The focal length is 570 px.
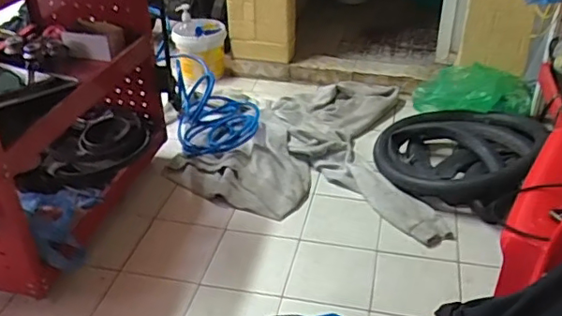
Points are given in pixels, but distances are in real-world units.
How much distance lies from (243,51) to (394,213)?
44.77 inches

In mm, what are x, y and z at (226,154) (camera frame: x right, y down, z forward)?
(-176, -12, 1827)

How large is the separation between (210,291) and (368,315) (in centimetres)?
37.9

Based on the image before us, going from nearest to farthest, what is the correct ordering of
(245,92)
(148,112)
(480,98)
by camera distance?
(148,112) → (480,98) → (245,92)

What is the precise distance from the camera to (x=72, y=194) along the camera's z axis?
1.51 meters

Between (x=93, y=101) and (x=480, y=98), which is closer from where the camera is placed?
(x=93, y=101)

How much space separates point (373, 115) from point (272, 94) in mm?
420

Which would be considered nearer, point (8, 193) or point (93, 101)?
point (8, 193)

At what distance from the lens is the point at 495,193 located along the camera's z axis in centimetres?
159.6

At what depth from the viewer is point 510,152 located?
1743 mm

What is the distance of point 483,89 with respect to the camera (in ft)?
6.78

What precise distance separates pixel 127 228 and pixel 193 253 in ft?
0.69

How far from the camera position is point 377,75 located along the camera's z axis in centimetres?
232.1

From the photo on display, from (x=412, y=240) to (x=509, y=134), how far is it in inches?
22.79

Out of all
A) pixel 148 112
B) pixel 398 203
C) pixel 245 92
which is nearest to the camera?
pixel 398 203

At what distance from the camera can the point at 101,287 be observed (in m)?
1.37

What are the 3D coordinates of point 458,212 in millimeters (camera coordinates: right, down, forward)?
(506, 155, 1601)

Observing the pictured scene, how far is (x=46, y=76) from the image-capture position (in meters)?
1.38

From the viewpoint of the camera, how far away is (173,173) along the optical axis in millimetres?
1755

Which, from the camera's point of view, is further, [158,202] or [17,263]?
[158,202]

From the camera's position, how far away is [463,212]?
5.245 ft

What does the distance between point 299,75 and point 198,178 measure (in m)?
0.82

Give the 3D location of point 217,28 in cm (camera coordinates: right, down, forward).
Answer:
(-26.1, -53.5, 234.2)
